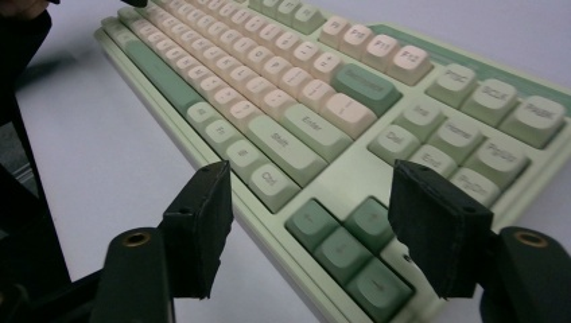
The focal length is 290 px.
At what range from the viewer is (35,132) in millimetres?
253

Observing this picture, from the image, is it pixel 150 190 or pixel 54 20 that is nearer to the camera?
pixel 150 190

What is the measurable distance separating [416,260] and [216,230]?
5.7 cm

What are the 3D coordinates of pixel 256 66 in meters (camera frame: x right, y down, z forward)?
(-0.019, -0.063, 0.196)

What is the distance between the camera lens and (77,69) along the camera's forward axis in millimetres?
302

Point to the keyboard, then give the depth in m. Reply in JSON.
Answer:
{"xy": [270, 74], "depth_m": 0.187}

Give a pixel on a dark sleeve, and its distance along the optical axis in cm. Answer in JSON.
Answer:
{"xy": [20, 41], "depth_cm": 27.5}

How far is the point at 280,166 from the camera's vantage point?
0.150m

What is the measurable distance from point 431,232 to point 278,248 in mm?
72

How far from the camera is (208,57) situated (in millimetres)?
211

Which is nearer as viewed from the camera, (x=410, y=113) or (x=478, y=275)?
(x=478, y=275)

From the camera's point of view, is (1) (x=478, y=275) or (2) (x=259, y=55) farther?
(2) (x=259, y=55)

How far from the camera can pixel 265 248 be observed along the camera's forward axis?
0.148 meters

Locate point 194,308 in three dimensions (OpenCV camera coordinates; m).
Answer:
(-0.044, 0.072, 0.141)

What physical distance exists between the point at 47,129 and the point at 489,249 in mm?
316

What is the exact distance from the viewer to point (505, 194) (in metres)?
0.120

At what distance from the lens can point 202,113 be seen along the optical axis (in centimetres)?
18.0

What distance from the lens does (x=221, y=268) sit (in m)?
0.150

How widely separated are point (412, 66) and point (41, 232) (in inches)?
14.72
